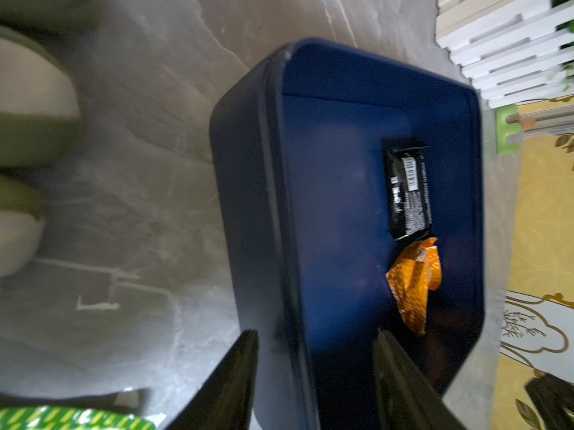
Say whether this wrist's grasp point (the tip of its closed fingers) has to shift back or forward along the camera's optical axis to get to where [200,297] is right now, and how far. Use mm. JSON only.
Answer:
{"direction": "forward", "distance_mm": 26}

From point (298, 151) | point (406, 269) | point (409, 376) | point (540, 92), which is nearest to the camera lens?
point (409, 376)

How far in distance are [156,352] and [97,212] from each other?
0.061m

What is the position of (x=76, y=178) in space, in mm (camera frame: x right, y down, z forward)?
(-76, -12, 96)

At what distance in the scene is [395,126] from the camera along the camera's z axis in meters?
0.199

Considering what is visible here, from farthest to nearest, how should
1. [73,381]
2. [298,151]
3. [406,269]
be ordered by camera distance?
[406,269]
[298,151]
[73,381]

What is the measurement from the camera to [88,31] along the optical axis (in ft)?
0.307

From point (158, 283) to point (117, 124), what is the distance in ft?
0.208

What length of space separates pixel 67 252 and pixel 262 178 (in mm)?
76

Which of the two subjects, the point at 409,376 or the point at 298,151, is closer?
the point at 409,376

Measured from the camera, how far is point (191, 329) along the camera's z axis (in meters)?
0.120

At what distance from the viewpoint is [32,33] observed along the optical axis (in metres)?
0.087

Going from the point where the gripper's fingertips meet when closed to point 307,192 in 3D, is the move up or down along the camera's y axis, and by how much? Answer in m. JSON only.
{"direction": "up", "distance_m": 0.062}

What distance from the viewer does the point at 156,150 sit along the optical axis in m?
0.108

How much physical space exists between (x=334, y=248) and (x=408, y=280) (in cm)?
7.3

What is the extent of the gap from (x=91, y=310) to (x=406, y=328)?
21.0 cm

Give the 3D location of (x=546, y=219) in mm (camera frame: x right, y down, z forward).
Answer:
(551, 10, 453)

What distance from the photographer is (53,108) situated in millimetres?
81

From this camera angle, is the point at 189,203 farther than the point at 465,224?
No

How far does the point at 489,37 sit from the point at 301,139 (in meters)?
0.253

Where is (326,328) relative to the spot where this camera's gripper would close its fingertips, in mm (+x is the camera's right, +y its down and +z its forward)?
(18, 25, 70)

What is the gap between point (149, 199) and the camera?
0.354ft

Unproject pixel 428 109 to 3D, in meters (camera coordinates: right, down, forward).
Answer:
(0.122, -0.085, 0.193)

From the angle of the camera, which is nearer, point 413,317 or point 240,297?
point 240,297

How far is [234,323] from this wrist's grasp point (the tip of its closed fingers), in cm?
5.2

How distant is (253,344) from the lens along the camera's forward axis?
0.090 m

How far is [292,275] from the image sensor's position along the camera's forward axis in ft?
0.275
